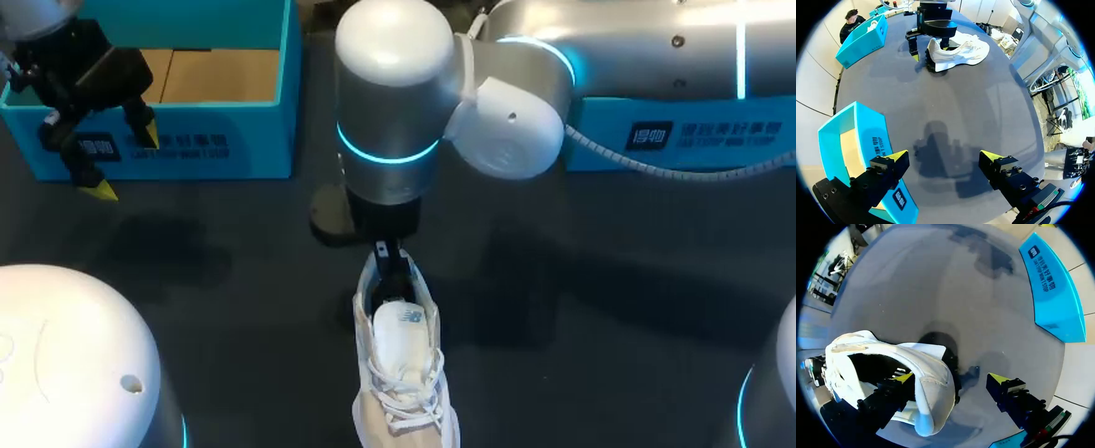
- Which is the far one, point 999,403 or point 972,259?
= point 972,259
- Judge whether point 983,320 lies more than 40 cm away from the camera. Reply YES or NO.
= NO
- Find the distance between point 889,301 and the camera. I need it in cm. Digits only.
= 15.3
